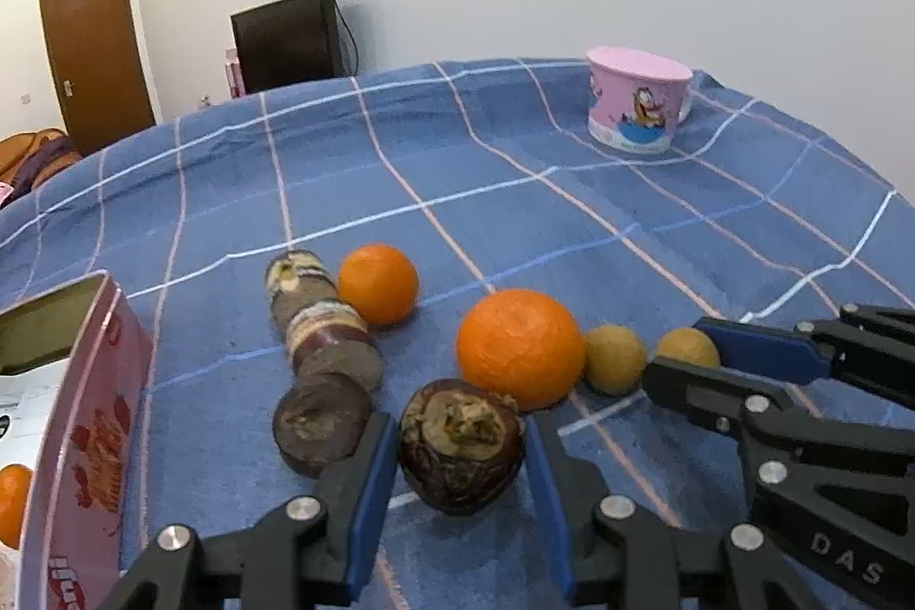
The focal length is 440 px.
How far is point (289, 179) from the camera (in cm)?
33.1
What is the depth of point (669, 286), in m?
0.208
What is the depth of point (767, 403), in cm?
9.7
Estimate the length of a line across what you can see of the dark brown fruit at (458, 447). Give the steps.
Actual size ≈ 3.7 cm
Endpoints: (437, 509), (480, 387)
Size in pixels = sqrt((480 - 437)^2 + (509 - 387)^2) = 129 px
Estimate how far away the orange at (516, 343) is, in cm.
15.7
